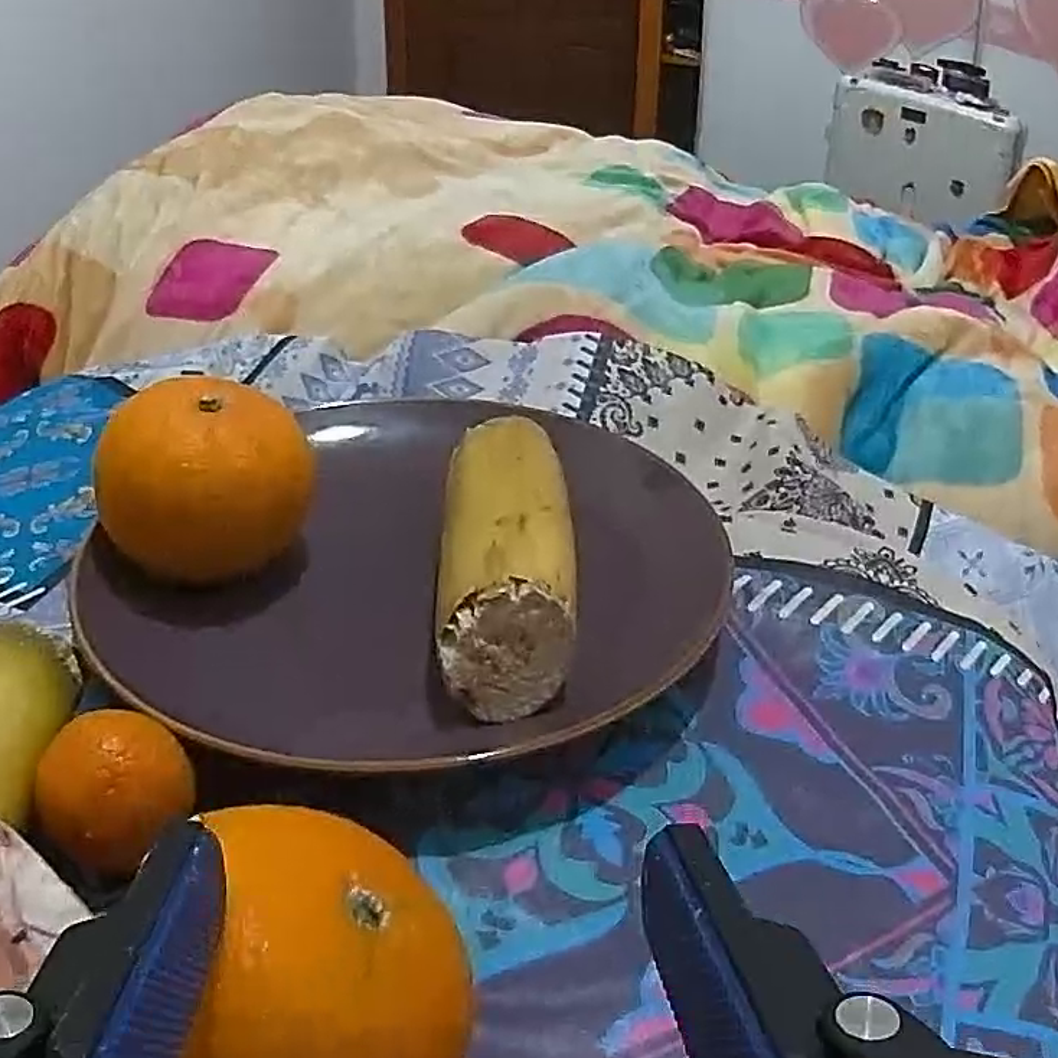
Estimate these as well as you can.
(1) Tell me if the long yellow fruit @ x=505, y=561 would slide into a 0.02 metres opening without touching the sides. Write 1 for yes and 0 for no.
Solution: 0
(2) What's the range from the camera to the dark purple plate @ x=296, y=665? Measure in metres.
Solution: 0.243 metres
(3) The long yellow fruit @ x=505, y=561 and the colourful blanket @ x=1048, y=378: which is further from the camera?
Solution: the colourful blanket
